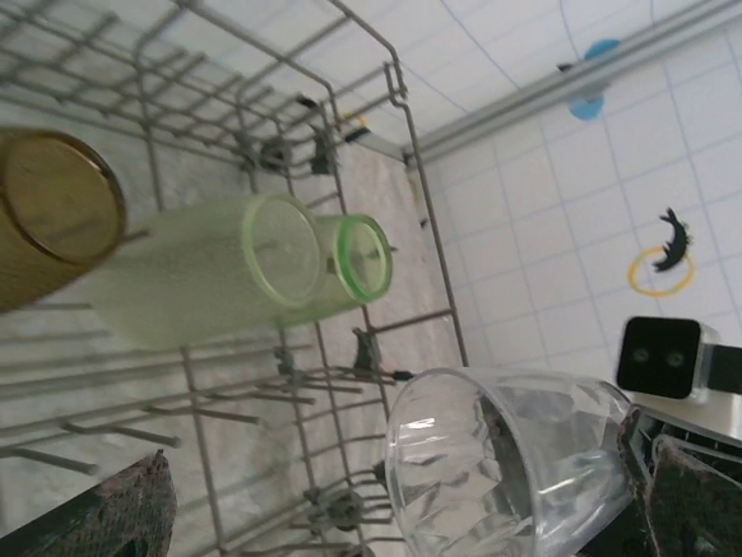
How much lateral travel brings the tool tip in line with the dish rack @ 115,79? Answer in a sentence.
Lining my fingers up with the dish rack @ 115,79 takes a sideways move of 8.6 in left.

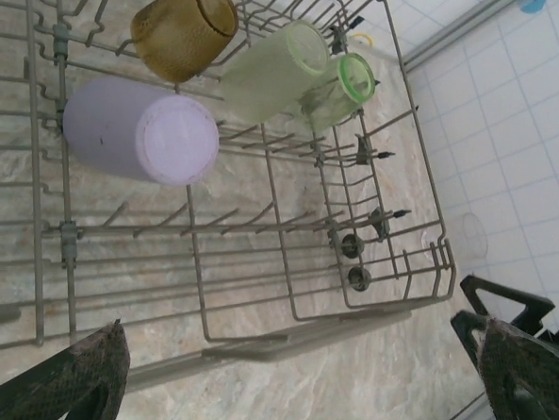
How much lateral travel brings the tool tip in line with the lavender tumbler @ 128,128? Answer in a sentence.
Lining my fingers up with the lavender tumbler @ 128,128 takes a sideways move of 4.4 in left.

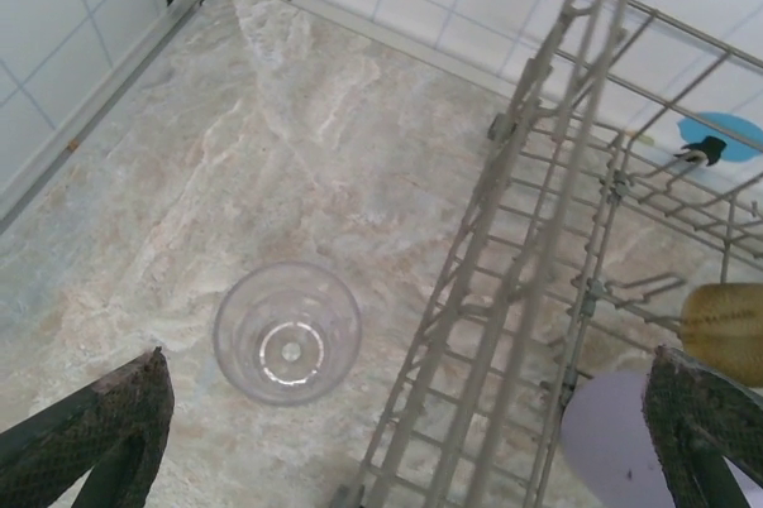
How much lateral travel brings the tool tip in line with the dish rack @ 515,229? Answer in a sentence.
Lining my fingers up with the dish rack @ 515,229 takes a sideways move of 3.8 in right.

